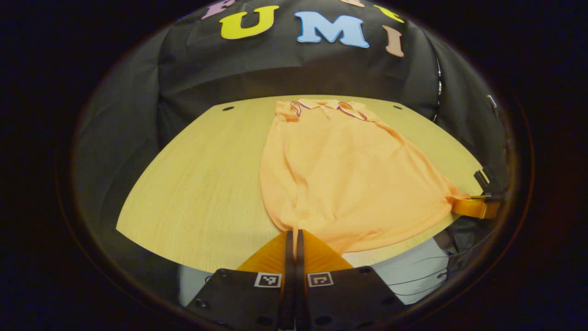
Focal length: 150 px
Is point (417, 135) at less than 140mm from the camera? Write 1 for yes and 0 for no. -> 0
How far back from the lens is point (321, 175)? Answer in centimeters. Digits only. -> 22.2
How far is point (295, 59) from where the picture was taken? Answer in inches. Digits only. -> 20.8
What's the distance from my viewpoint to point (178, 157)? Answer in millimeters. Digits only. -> 277
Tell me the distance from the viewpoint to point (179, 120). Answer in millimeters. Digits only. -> 700
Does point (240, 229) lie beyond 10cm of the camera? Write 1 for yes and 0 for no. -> 1
